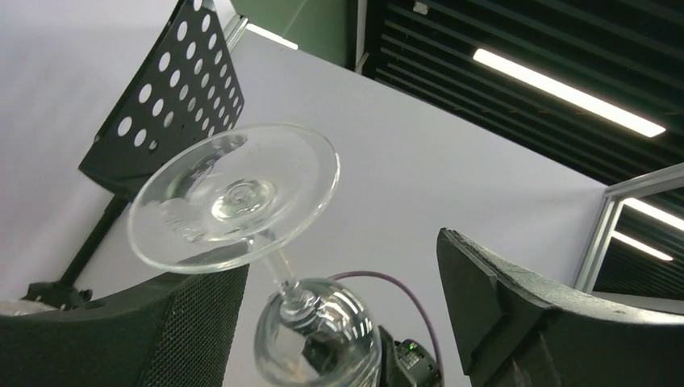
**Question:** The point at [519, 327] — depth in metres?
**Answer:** 0.082 meters

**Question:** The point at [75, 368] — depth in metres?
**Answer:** 0.054 meters

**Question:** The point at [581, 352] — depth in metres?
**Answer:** 0.061 meters

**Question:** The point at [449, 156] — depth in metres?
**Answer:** 0.828 meters

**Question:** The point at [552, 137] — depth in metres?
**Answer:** 2.456 meters

